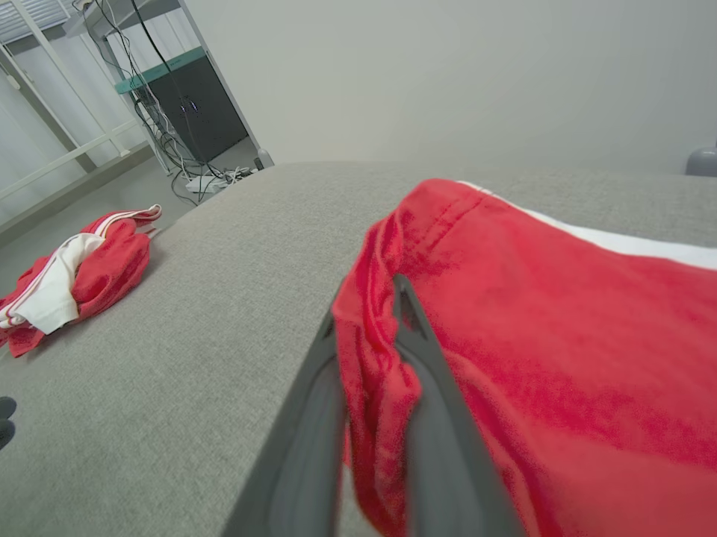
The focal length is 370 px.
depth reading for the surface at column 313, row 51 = 707 millimetres.
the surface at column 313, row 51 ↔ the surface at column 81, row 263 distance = 569 millimetres.
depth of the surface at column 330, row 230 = 314 millimetres.
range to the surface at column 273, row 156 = 1035 millimetres.
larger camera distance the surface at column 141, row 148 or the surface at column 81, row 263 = The surface at column 141, row 148.
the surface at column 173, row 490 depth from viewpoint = 176 millimetres.
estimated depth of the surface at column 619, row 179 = 253 millimetres.
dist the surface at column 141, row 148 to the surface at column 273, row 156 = 2364 millimetres.
